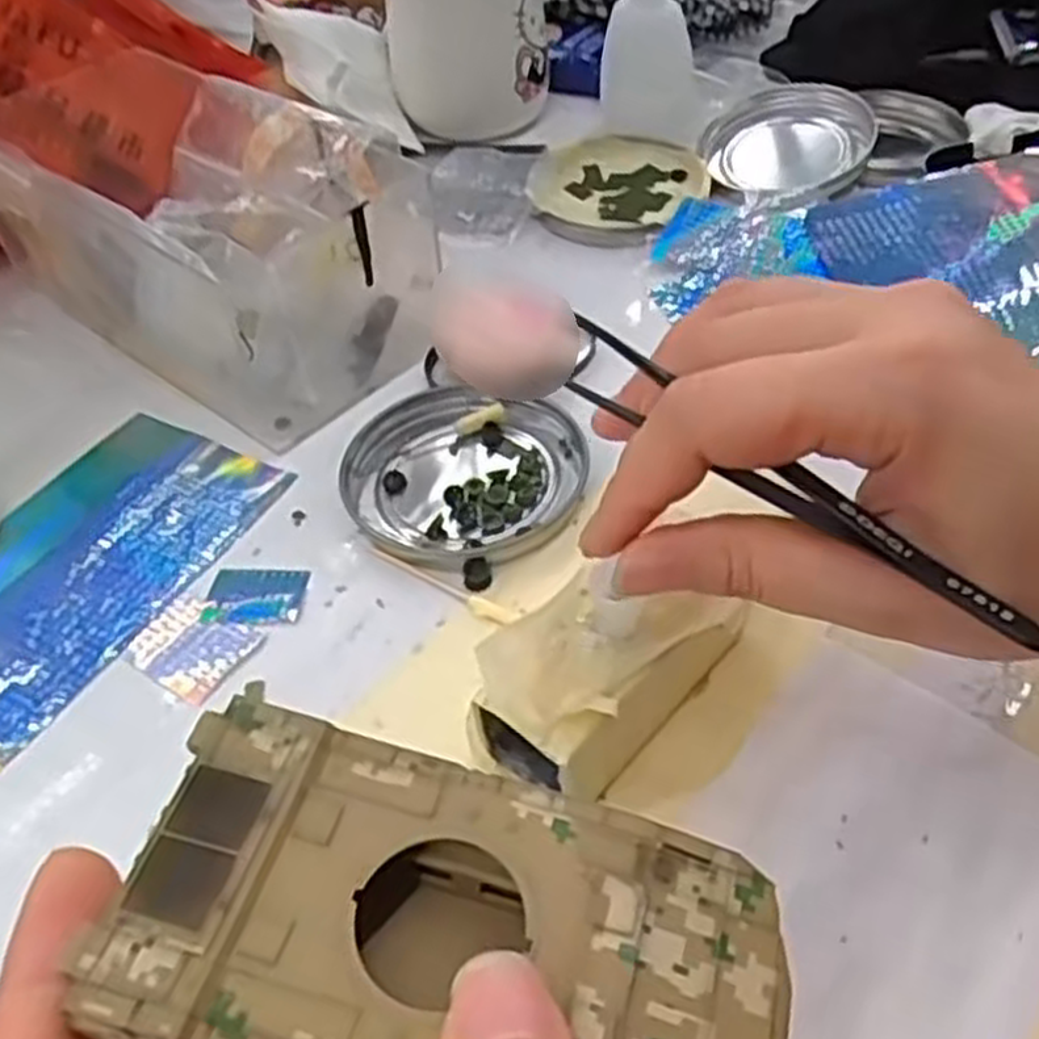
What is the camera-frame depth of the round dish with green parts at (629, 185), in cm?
45.9
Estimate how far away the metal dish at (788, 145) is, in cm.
46.4
